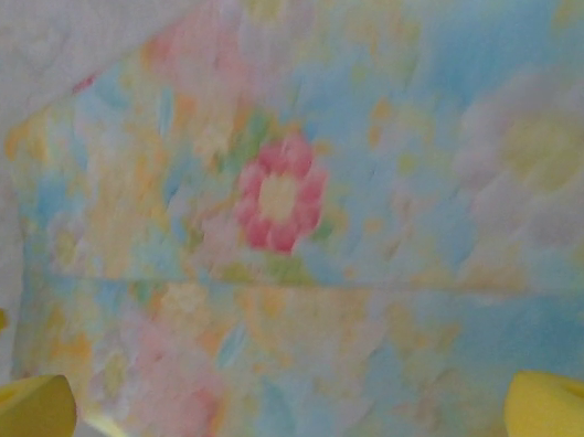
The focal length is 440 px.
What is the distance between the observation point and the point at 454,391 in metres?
0.152

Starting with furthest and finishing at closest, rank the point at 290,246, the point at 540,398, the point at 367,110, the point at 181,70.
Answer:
the point at 181,70, the point at 290,246, the point at 367,110, the point at 540,398

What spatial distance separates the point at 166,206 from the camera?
0.795 feet

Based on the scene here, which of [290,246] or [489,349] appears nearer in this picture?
[489,349]

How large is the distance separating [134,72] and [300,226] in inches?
5.86

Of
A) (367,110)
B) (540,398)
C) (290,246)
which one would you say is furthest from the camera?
(290,246)

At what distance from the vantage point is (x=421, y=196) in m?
0.156

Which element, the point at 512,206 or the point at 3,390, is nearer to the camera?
the point at 3,390

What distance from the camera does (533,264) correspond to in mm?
136

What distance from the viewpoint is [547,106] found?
0.132 meters

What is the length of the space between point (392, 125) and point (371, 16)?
0.042 meters

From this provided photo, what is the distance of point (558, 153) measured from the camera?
0.131m

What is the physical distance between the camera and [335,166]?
17.7 centimetres

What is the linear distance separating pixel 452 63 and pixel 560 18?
31 mm

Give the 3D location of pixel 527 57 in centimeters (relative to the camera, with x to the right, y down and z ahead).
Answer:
(7.1, -4.9, 13.4)

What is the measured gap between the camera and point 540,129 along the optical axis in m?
0.133

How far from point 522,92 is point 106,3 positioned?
249 mm

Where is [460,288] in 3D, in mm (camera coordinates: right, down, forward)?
(58, 24, 150)

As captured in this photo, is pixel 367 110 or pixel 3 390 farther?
pixel 367 110

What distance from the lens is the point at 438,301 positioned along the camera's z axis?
154mm

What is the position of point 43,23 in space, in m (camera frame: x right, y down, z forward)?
(-0.186, -0.146, 0.322)

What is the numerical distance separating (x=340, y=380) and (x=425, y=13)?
14.3 cm

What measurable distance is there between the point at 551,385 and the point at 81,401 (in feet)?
0.850
